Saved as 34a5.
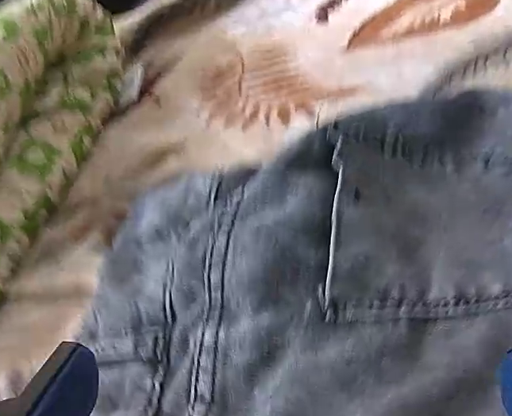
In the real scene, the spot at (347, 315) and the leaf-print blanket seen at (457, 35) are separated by 0.316 meters, point to point.
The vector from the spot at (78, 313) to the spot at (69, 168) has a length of 0.172 meters.
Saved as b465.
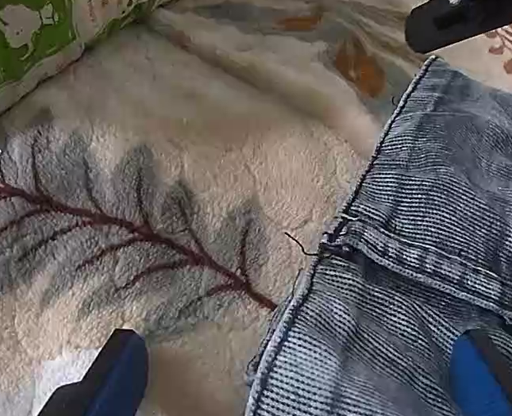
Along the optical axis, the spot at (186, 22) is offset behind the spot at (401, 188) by 0.071 meters.
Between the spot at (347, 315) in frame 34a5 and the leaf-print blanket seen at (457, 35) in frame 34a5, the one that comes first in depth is the spot at (347, 315) in frame 34a5.
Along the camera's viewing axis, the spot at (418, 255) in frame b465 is 0.125 meters out.
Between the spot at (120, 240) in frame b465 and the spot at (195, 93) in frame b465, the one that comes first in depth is the spot at (120, 240) in frame b465.
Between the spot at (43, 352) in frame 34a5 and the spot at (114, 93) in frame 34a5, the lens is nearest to the spot at (43, 352) in frame 34a5.
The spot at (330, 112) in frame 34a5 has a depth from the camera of 0.362 meters.
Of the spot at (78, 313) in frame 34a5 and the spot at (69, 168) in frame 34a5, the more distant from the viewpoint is the spot at (69, 168) in frame 34a5.
